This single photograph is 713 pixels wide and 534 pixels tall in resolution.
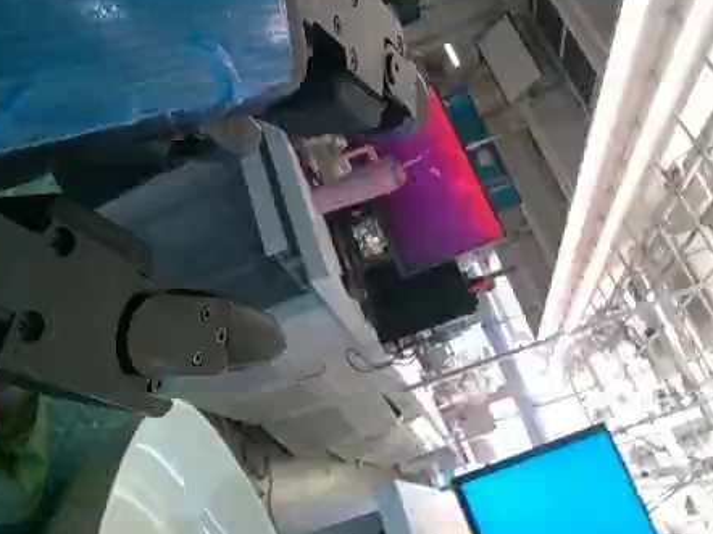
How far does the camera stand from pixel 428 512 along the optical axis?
5.016 ft

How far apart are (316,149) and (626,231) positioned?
3.752 meters

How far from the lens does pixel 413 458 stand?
4.858m

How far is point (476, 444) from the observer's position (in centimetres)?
517.6

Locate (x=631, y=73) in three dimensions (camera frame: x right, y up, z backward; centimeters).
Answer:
(153.8, 108.8, -360.5)

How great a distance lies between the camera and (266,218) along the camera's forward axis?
1.627 meters

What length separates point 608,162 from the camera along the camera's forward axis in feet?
14.552

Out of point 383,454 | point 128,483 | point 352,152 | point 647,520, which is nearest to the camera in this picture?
point 128,483

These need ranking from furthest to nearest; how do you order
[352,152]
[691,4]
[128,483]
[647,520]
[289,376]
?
[691,4] > [289,376] > [352,152] > [647,520] > [128,483]

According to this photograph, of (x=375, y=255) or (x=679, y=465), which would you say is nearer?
(x=375, y=255)

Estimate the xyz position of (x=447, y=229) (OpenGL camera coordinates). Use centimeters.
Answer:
(27.8, 11.6, -197.8)

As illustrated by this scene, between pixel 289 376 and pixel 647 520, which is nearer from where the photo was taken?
pixel 647 520

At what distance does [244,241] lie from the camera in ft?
6.188

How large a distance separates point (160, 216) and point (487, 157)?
3.492 meters

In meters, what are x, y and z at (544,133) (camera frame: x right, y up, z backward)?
(1.483, 1.065, -5.084)

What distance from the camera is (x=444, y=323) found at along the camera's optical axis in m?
2.162

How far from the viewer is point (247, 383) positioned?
2.228 metres

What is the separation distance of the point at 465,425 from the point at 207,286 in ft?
11.951

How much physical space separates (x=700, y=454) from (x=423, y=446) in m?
2.027

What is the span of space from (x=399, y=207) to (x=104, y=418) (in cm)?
166.9

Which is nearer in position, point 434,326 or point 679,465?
point 434,326

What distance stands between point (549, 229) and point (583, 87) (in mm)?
1120

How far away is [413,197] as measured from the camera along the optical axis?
6.539 ft
